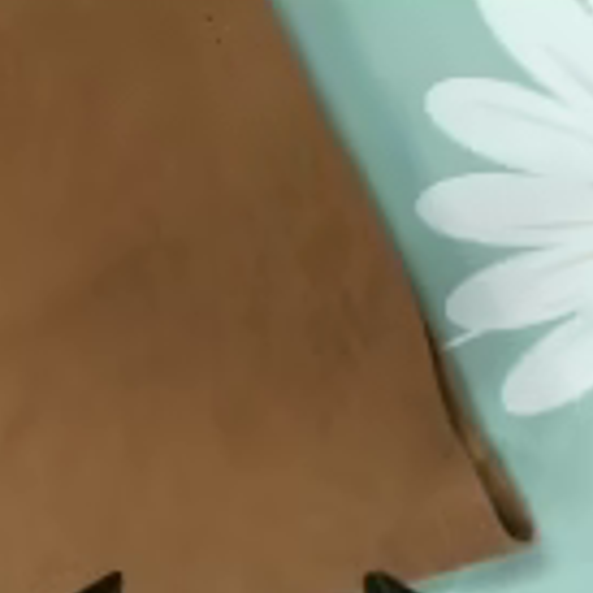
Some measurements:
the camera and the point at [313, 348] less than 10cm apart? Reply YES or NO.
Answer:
NO
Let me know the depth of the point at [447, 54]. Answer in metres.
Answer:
Depth: 0.208m.
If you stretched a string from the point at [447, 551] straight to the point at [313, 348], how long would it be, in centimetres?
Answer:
My estimate is 5.8cm.
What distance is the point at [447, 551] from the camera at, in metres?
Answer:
Looks like 0.235m.
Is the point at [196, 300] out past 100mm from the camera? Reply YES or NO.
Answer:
YES
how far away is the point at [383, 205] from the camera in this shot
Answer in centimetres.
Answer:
I'd say 22.2cm.
